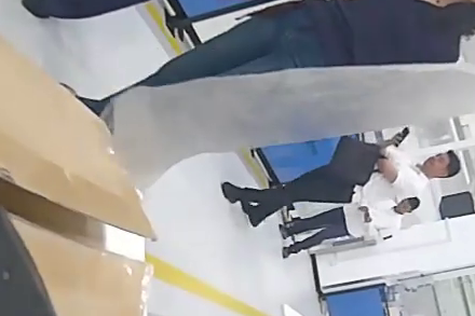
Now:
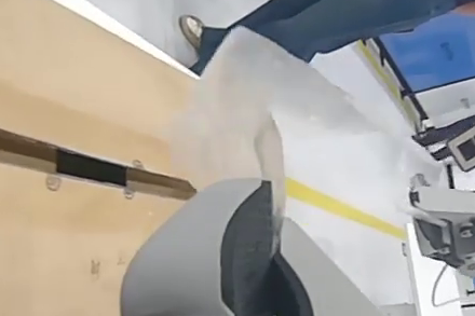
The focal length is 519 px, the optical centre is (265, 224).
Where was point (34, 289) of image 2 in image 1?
out of view
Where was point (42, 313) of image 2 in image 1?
out of view
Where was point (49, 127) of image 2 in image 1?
out of view
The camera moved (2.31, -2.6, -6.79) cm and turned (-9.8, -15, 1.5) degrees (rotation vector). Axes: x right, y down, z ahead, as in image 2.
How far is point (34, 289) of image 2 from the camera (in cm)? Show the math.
Same point in image 1: out of view, so can't triangulate
Depth ≈ 26.9 cm
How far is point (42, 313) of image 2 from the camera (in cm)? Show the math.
Same point in image 1: out of view, so can't triangulate
Depth ≈ 27.4 cm
